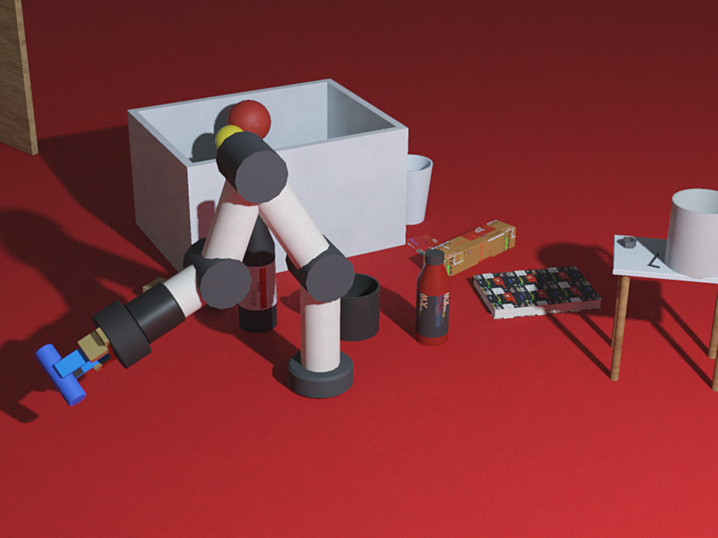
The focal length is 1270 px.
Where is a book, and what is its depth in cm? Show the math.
Position in the image: (536, 292)
Endpoints: (480, 297), (592, 287)
Size in pixels = sqrt((592 - 480)^2 + (297 - 287)^2) = 112 px
Physical size: about 18.7 cm
Distance from the camera = focal length * physical size / size in pixels = 1270 * 18.7 / 112 = 212.0 cm
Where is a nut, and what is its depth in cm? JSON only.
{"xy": [628, 242], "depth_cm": 183.5}
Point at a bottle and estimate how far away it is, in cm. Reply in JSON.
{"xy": [263, 283], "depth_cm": 194.6}
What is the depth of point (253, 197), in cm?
163.4
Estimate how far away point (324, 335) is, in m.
1.786
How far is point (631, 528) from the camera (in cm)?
155.6
